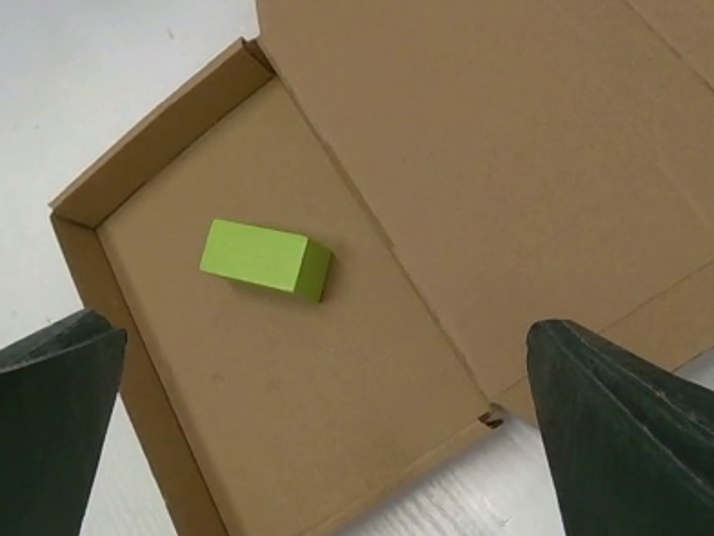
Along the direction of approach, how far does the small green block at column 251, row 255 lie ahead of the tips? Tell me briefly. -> Approx. 111mm.
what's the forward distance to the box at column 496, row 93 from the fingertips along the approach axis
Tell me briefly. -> 145mm forward.
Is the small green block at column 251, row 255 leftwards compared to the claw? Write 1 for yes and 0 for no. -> 1
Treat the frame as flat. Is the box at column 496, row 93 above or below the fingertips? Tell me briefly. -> The box at column 496, row 93 appears above the fingertips in the frame.
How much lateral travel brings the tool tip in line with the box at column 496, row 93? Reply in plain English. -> 67mm right to line up with the box at column 496, row 93.
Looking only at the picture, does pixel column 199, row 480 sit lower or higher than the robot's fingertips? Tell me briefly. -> In the picture, pixel column 199, row 480 appears lower than the robot's fingertips.
